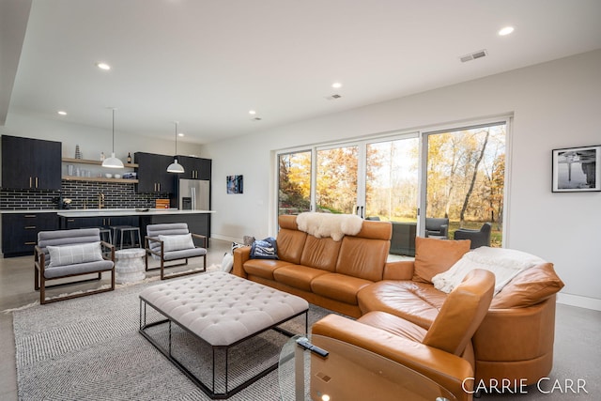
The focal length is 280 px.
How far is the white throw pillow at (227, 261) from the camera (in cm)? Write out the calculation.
Edges: (229, 253), (225, 272)
Actual span ≈ 28.2 cm
Span in pixels = √((229 - 225)² + (272 - 253)²) = 19 px
Depth = focal length · actual span / span in pixels = 280 · 28.2 / 19 = 415.6 cm
